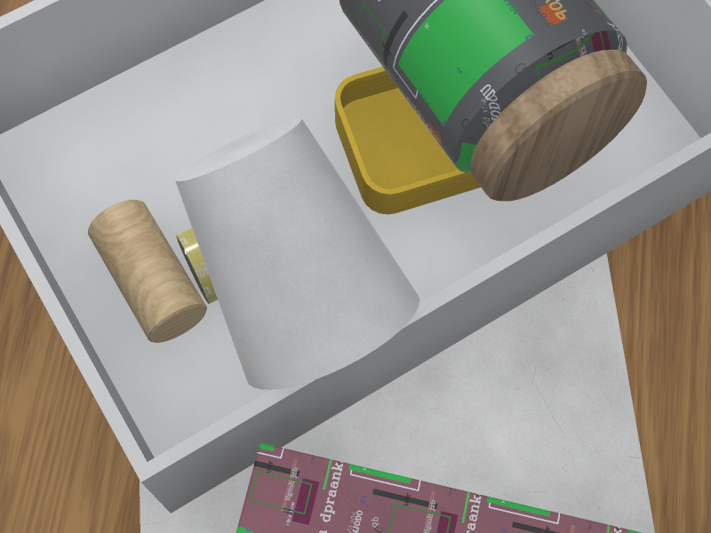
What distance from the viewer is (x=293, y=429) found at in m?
0.465

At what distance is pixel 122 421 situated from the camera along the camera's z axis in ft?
1.341

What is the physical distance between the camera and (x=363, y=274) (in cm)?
40.5

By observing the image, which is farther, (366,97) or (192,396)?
(366,97)

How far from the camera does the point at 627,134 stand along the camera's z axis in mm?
533

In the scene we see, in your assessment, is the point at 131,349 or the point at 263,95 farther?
the point at 263,95

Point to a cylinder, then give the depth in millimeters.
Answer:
(147, 271), 476 millimeters

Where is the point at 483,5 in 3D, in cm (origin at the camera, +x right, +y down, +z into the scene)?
(4.9, -10.0, 43.4)

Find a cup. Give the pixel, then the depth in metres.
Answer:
[291,257], 0.395 metres

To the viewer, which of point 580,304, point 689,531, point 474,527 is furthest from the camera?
point 580,304

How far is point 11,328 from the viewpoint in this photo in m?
0.499

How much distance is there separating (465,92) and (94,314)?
0.624 feet

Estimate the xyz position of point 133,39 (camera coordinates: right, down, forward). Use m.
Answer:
(-0.102, -0.105, 0.523)

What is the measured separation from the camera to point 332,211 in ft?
1.321

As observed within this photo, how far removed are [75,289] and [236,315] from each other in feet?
0.403

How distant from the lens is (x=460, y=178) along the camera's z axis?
0.504 metres

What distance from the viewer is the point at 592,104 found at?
436mm

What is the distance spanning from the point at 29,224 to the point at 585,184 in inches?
10.01

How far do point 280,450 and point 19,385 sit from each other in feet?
0.444
